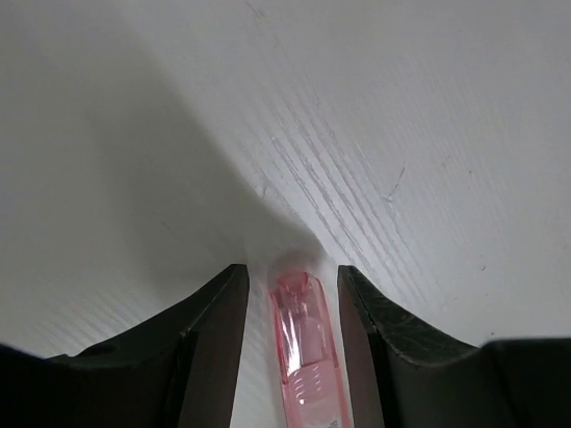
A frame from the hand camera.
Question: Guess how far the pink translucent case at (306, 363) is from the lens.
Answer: 15.8 cm from the camera.

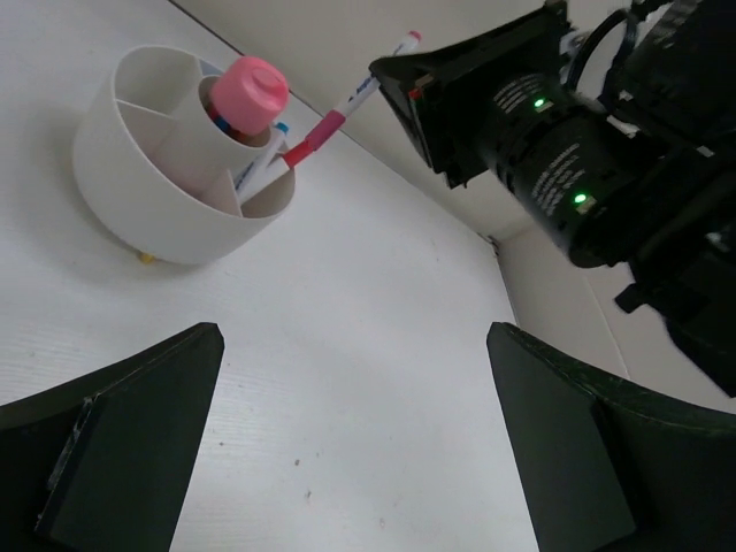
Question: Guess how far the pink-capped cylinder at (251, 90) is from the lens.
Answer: 28.5 cm from the camera.

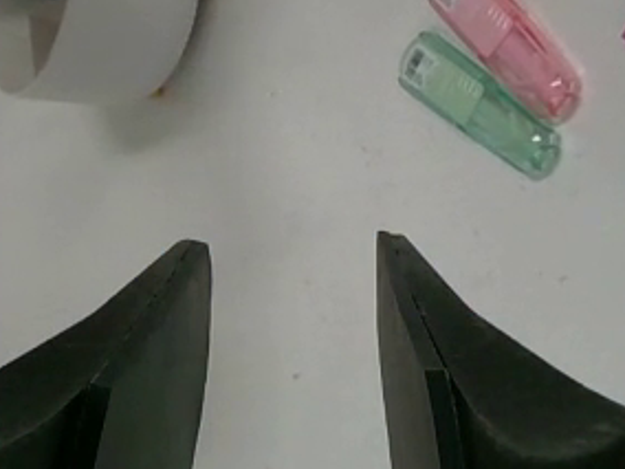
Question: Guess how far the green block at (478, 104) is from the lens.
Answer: 34.1 cm from the camera.

